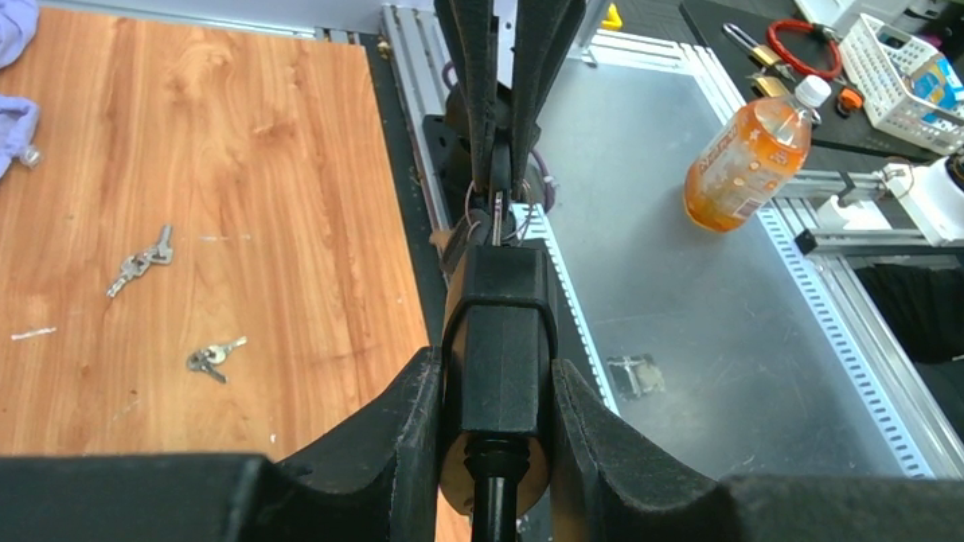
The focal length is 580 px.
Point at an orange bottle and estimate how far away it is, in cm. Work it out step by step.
Pixel: (753, 156)
Endpoints: (691, 218), (826, 83)
Apparent size = √((826 − 691)² + (218 − 83)²) = 191 px
Physical size ≈ 20.6 cm
Depth = focal length × physical size ÷ apparent size = 580 × 20.6 ÷ 191 = 62.6 cm
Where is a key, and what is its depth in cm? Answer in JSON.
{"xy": [199, 363], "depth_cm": 44.5}
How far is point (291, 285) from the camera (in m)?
0.508
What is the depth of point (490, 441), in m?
0.111
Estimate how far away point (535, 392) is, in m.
0.116
